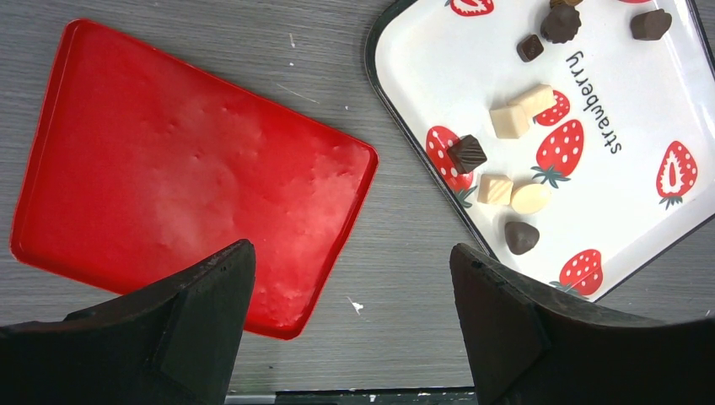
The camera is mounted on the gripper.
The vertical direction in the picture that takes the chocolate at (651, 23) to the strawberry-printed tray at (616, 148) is down.
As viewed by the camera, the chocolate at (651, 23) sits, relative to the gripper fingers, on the right.
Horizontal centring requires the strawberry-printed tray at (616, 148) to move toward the left.
